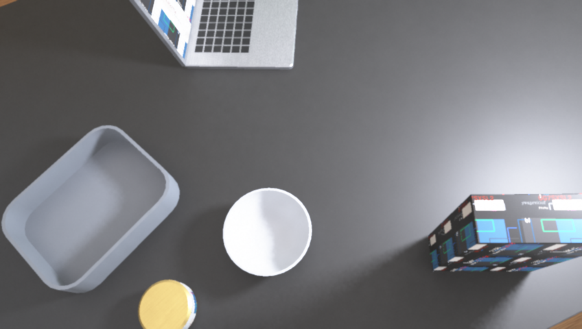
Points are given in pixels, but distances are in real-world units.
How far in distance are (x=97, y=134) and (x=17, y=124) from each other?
8.09 inches

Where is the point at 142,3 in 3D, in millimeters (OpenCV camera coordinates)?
(-248, -269, 707)

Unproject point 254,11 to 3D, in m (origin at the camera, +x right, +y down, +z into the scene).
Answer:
(-0.077, -0.319, 0.886)

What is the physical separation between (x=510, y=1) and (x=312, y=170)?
543 millimetres

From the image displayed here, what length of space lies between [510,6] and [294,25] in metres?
0.44

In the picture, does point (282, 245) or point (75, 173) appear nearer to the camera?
point (282, 245)

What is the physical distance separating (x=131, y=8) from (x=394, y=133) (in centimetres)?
63.1

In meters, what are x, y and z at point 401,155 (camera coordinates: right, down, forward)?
(0.196, -0.015, 0.755)

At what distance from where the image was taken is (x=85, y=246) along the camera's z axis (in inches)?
28.86

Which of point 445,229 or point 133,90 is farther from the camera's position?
point 133,90

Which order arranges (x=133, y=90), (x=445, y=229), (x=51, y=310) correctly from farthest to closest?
(x=133, y=90) → (x=51, y=310) → (x=445, y=229)

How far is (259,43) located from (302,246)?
1.384 feet

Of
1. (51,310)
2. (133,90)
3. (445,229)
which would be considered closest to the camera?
(445,229)

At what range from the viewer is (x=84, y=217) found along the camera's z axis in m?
0.75

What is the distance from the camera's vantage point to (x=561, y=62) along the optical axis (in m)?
0.80

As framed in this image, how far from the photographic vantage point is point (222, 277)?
2.292 ft

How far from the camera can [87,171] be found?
2.580ft

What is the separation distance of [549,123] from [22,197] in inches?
36.61

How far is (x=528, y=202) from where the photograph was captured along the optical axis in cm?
48.5

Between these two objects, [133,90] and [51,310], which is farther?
[133,90]

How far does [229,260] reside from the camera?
27.90 inches

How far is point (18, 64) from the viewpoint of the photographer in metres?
0.90

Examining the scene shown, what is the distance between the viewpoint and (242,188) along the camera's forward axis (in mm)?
755
